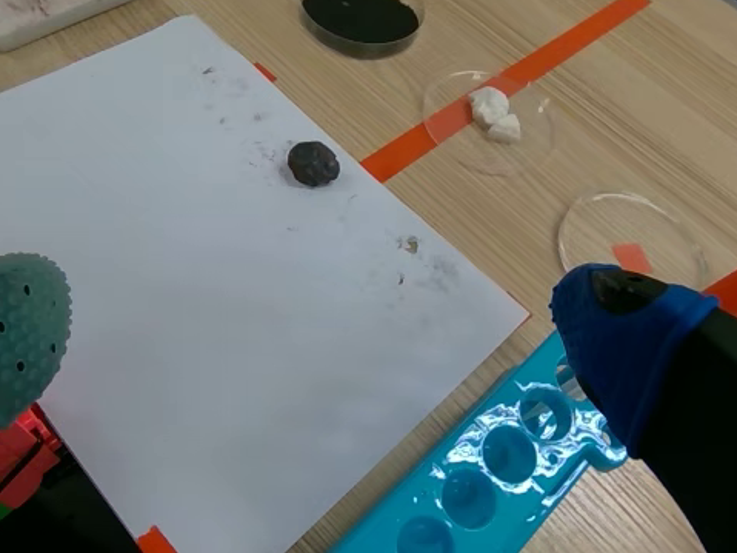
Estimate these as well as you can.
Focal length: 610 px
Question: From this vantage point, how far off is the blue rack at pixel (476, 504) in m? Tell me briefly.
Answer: Somewhere near 0.263 meters.

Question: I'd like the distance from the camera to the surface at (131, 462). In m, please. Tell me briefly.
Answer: That's 0.262 meters.

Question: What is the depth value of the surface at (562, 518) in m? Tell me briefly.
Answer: Around 0.276 meters.

